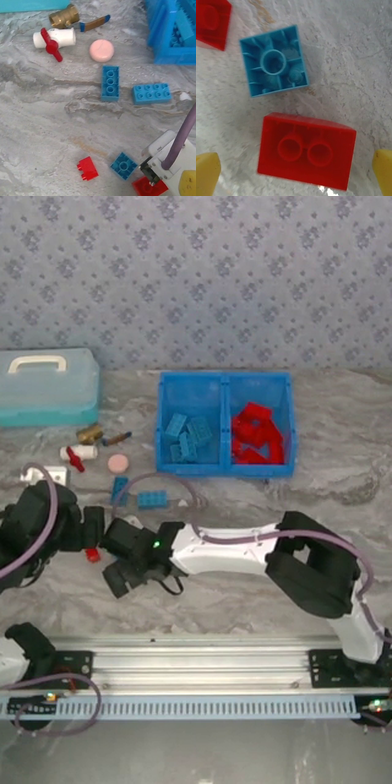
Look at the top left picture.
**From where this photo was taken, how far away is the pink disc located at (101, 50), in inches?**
It's roughly 14.4 in from the lens.

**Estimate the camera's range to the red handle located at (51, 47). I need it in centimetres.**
I'd estimate 34.5 cm.

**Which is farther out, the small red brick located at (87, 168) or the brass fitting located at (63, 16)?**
The brass fitting is further away.

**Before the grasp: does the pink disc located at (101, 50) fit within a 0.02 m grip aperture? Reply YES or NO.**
NO

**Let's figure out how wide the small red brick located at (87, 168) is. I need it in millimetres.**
Close to 20 mm.

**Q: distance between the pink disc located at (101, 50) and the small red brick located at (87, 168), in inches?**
It's about 8.8 in.

